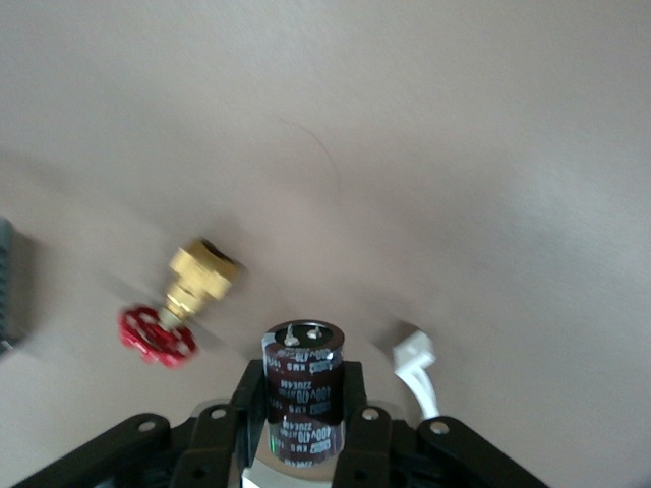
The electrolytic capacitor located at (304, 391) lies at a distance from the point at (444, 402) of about 193 mm.
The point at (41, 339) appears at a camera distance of 289 mm.
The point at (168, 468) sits 106 mm from the camera.
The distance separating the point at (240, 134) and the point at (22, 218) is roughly 158 mm.
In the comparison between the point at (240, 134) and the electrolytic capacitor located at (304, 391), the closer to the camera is the electrolytic capacitor located at (304, 391).
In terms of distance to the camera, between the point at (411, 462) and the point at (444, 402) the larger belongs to the point at (444, 402).
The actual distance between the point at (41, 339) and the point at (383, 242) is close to 261 mm.
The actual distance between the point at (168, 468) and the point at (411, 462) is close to 66 mm.
